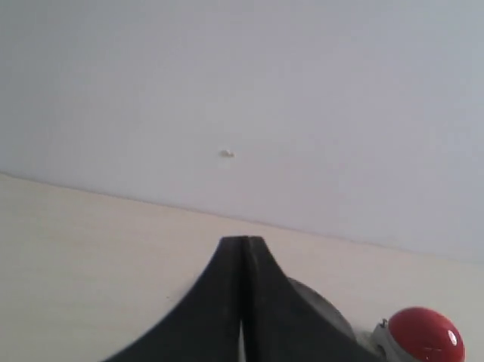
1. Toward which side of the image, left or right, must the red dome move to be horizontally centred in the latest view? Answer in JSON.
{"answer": "left"}
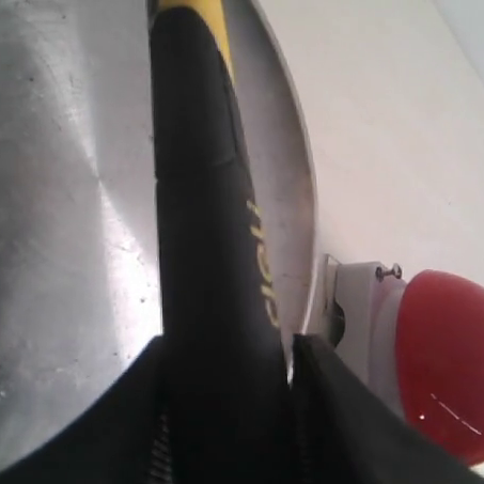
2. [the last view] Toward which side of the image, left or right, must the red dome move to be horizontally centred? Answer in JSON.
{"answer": "left"}
